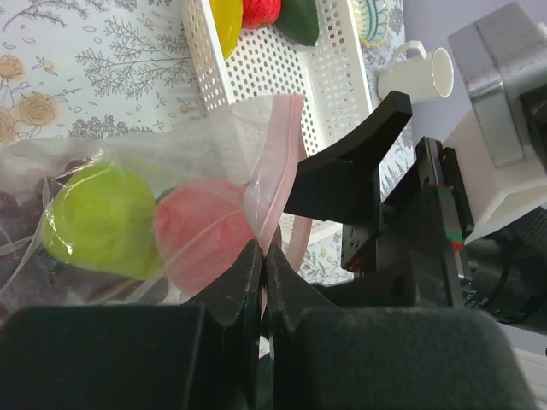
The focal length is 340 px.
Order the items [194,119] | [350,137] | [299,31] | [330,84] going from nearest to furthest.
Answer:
[350,137]
[194,119]
[299,31]
[330,84]

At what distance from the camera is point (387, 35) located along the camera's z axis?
65.7cm

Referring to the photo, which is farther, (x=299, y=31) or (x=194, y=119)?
(x=299, y=31)

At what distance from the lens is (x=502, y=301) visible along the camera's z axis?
0.160 meters

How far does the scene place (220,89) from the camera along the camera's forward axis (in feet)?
1.085

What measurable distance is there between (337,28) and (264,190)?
0.411 meters

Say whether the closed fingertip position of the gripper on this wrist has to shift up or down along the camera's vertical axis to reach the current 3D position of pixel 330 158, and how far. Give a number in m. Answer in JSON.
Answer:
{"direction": "up", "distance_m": 0.047}

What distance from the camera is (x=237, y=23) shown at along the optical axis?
0.379 meters

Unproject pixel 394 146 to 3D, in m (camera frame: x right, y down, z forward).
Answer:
(0.262, -0.126, 0.685)

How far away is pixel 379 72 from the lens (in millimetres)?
644

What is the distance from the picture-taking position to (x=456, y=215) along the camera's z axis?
0.131 metres

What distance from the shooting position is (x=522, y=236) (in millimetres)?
163

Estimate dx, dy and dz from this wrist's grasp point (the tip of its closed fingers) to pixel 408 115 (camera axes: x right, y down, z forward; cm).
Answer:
(7.3, -6.5, 1.9)

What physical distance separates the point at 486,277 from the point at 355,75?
1.258 ft

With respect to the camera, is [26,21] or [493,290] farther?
[26,21]

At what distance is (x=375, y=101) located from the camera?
63.5 centimetres

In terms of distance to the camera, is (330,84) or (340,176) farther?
(330,84)

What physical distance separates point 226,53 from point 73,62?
0.513ft

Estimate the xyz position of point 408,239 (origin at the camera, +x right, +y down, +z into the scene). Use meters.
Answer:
(0.062, 0.014, 0.147)

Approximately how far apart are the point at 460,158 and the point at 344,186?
2.92 inches

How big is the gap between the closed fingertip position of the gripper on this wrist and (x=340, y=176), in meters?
0.081

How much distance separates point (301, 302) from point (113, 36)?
0.366 metres

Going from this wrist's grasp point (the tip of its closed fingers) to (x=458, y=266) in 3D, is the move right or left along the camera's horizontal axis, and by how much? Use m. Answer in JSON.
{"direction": "right", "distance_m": 0.068}

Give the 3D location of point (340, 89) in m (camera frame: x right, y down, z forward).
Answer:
(0.108, -0.175, 0.490)

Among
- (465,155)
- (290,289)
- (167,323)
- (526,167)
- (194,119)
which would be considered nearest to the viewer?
(167,323)

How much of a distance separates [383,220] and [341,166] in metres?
0.040

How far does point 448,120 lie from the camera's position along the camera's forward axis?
0.714m
